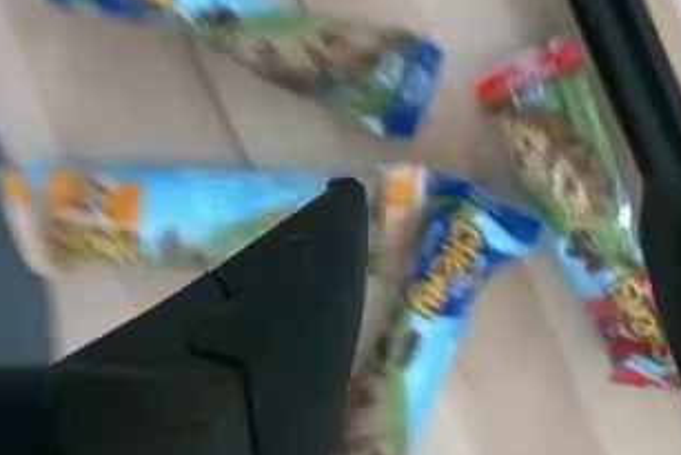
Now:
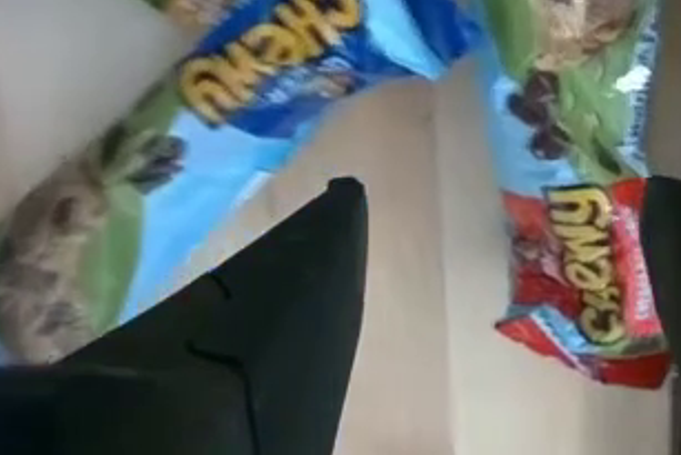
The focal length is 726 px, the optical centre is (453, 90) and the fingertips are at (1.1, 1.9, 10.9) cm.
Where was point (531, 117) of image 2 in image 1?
[581, 254]
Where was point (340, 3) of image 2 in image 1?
[469, 234]
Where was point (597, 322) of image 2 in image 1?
[660, 352]
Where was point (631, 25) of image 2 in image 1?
[610, 188]
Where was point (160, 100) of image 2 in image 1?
[402, 313]
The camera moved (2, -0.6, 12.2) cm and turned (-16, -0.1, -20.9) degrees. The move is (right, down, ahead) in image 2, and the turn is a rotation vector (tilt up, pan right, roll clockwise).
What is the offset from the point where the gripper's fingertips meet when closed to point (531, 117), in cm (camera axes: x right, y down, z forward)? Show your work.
In image 1: (581, 254)
Lens distortion: small
With the camera's turn undone = (581, 254) rotated by (16, 0.1, 20.9) degrees = (549, 87)
Disparity in y = 87 - 117 = -30 px
Pixels from centre = 87 - 90 = -3 px
Depth = (focal length * move down - pixels from centre * move ahead) / disparity = (726 * (-0.6) - (-3) * 12.2) / (-30) = (-435.6 - (-36.6)) / (-30) = -399 / (-30) = 13.3 cm
Right of the camera = (x - centre x) * depth / focal length = (531 - 453) * 13.3 / 726 = 1.4 cm
Down from the camera = (y - centre y) * depth / focal length = (117 - 90) * 13.3 / 726 = 0.5 cm
Offset = (right, down, depth) - fingertips = (1.4, 0.5, 13.3) - (1.1, 1.9, 10.9) = (0.3, -1.4, 2.4) cm
Between the fingers? no
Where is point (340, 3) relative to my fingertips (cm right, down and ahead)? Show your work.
In image 1: (469, 234)
Lens distortion: small
With the camera's turn undone = (469, 234) rotated by (16, 0.1, 20.9) degrees = (455, 30)
Disparity in x = 455 - 340 = 115 px
Pixels from centre = 455 - 453 = 2 px
Depth = (focal length * move right - pixels from centre * move ahead) / disparity = (726 * 2 - 2 * 12.2) / 115 = (1452 - 24.4) / 115 = 1427.6 / 115 = 12.4 cm
Right of the camera = (x - centre x) * depth / focal length = (340 - 453) * 12.4 / 726 = -1.9 cm
Down from the camera = (y - centre y) * depth / focal length = (3 - 90) * 12.4 / 726 = -1.5 cm
Offset = (right, down, depth) - fingertips = (-1.9, -1.5, 12.4) - (1.1, 1.9, 10.9) = (-3.0, -3.4, 1.5) cm
Between the fingers? no
